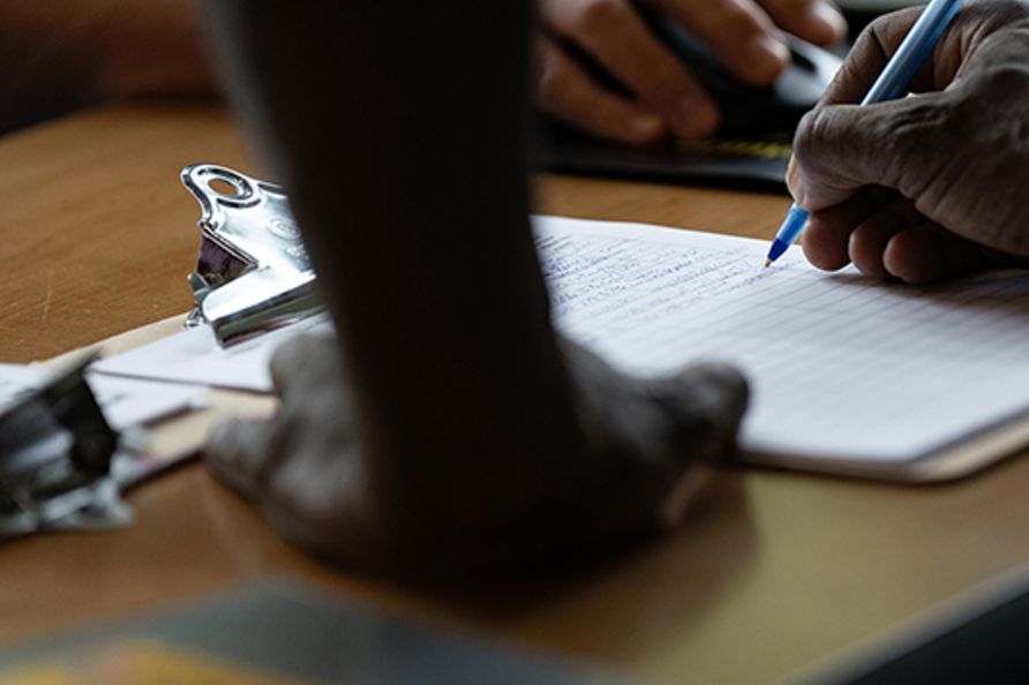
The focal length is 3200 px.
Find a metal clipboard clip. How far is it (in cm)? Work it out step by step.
Position in the image: (247, 257)
Opposite edges: (223, 167), (267, 329)
Size in the image = √((267 − 223)² + (329 − 167)²) = 168 px
True size ≈ 5.3 cm
Distance = focal length × true size / size in the image = 3200 × 5.3 / 168 = 101.0 cm
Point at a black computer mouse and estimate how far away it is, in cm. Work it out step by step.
Position in the image: (748, 97)
Opposite edges: (652, 28), (818, 100)
Size in the image = √((818 − 652)² + (100 − 28)²) = 181 px
True size ≈ 6.9 cm
Distance = focal length × true size / size in the image = 3200 × 6.9 / 181 = 122.0 cm
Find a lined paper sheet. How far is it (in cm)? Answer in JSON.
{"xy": [849, 337], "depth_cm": 92.5}
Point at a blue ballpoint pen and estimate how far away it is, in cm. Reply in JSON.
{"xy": [929, 25], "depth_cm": 99.8}
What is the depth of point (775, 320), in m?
0.946
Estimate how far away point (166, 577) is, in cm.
81.0
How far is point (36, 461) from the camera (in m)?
0.860
